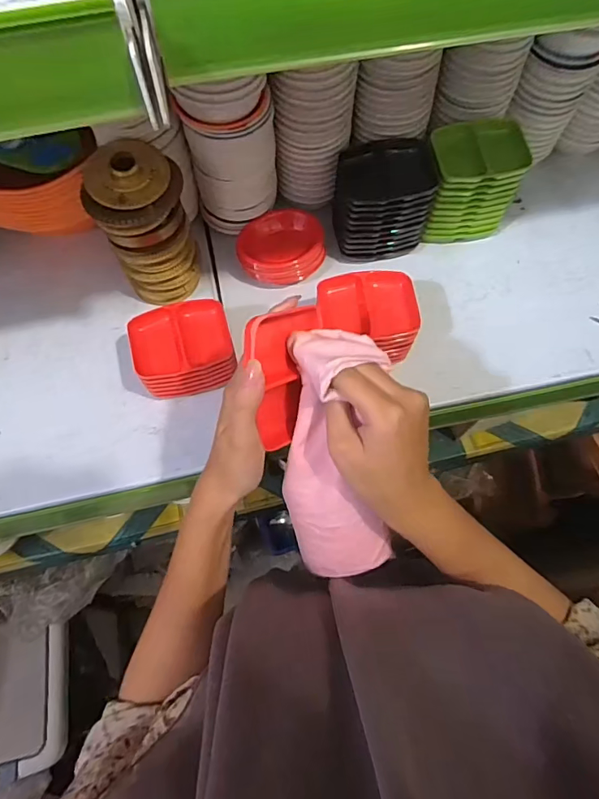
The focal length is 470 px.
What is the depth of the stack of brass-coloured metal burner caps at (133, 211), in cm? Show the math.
Edge pixels: (99, 147), (190, 296)
Physical size ~ 18.2 cm
Size in the image = sqrt((190 - 99)**2 + (296 - 147)**2) = 175 px
Distance from the camera = focal length * physical size / size in the image = 470 * 18.2 / 175 = 48.9 cm
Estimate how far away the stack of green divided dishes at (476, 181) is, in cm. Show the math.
Edge pixels: (479, 120), (478, 240)
Physical size ~ 13.9 cm
Size in the image = sqrt((479 - 478)**2 + (240 - 120)**2) = 120 px
Distance from the camera = focal length * physical size / size in the image = 470 * 13.9 / 120 = 54.4 cm
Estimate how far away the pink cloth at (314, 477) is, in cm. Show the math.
Edge pixels: (336, 330), (337, 579)
Physical size ~ 18.8 cm
Size in the image = sqrt((337 - 336)**2 + (579 - 330)**2) = 249 px
Distance from the camera = focal length * physical size / size in the image = 470 * 18.8 / 249 = 35.5 cm
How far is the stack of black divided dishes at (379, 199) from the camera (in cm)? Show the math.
Edge pixels: (385, 139), (385, 259)
Physical size ~ 13.8 cm
Size in the image = 259 - 139 = 120 px
Distance from the camera = focal length * physical size / size in the image = 470 * 13.8 / 120 = 54.0 cm
